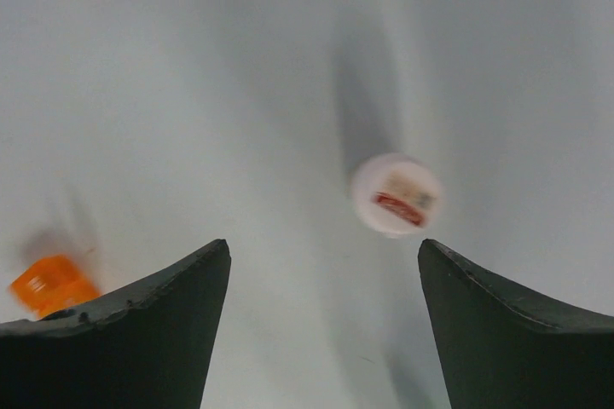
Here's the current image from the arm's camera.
Compared with the fingertips, the orange translucent cup sits off to the side by 22 cm left.
From where the picture was taken, the orange translucent cup is about 29 cm away.
